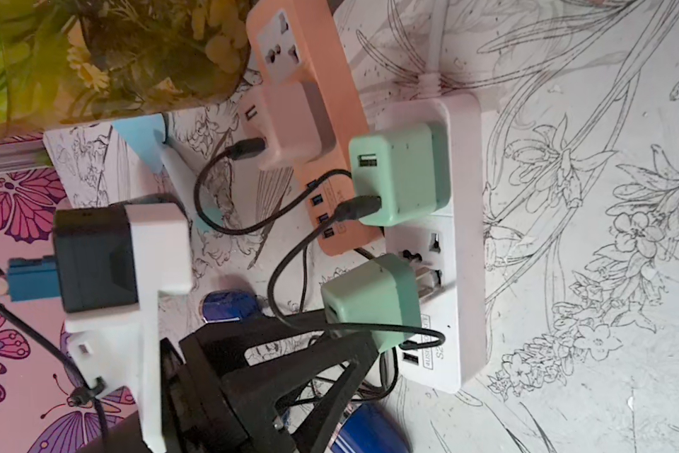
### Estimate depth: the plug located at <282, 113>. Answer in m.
~0.266 m.

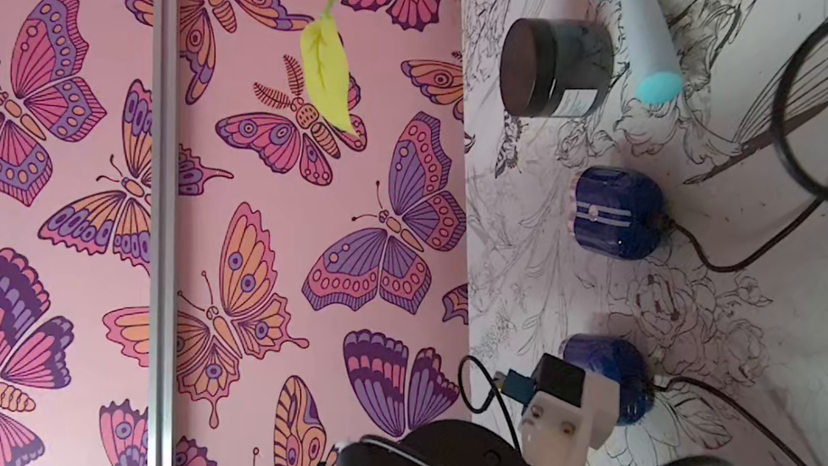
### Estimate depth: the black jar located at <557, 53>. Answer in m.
~0.411 m.

